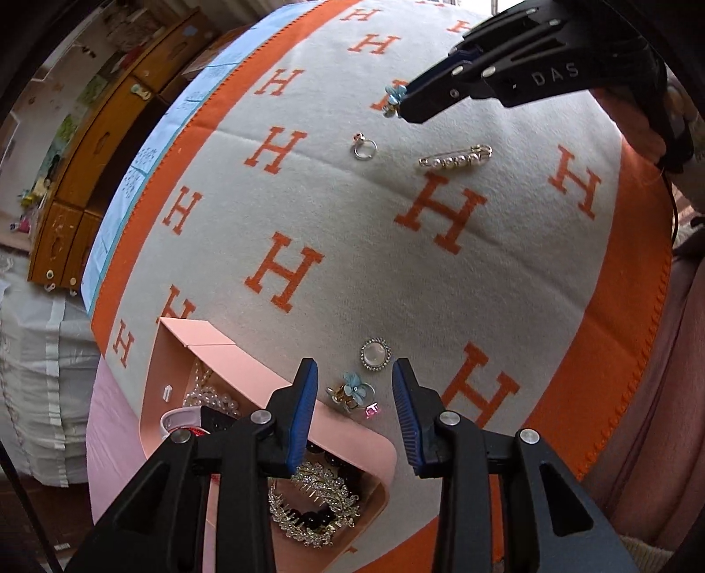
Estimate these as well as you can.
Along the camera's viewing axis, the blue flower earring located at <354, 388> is 15.4 centimeters out.
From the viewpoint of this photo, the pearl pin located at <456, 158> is 15.4 centimeters away.
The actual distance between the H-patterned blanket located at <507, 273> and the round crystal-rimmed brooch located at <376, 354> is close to 9.4 centimeters.
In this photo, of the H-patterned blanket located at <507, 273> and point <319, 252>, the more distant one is point <319, 252>.
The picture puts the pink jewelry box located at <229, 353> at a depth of 16.5 centimeters.
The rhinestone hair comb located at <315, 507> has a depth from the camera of 15.0 centimeters.
